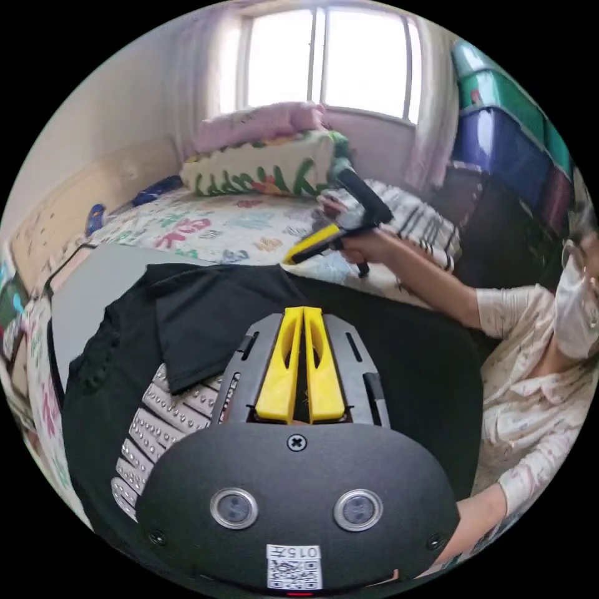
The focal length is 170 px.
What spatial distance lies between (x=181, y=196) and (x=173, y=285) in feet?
4.05

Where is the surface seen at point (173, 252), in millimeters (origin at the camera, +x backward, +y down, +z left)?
(-459, -171, 420)

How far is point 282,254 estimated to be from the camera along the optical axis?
18.57 inches

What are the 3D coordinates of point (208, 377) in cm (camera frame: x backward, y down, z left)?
(-22.5, 10.7, 14.2)

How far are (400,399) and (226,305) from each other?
0.34 metres

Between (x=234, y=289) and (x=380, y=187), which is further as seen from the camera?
(x=380, y=187)

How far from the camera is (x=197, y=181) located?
87.8 cm

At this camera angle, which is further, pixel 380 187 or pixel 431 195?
pixel 431 195

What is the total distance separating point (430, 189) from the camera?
0.87m

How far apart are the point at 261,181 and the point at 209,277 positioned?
0.74 metres

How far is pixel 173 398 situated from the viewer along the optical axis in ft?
0.64

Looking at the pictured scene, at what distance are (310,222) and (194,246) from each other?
1.379 ft

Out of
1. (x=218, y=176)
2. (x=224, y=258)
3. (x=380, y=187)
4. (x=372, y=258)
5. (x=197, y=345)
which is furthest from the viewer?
(x=218, y=176)

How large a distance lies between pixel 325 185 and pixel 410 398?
0.88 metres

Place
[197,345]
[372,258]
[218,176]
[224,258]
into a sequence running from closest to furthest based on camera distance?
[197,345]
[372,258]
[224,258]
[218,176]

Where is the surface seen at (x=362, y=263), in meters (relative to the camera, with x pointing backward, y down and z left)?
(-0.354, -0.089, -0.125)

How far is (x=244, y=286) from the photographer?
13.41 inches

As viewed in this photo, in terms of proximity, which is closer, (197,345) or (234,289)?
(197,345)

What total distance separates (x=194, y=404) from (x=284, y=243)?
46.7cm

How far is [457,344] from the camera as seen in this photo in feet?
0.94

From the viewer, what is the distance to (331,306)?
336 millimetres

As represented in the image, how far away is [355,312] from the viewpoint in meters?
0.33

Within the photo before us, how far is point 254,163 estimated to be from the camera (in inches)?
28.32
